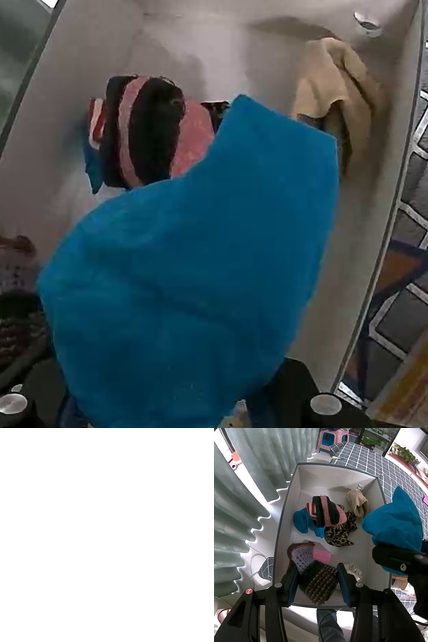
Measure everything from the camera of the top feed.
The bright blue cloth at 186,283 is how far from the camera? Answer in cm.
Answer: 8.2 cm.
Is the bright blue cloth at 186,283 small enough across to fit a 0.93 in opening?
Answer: No.
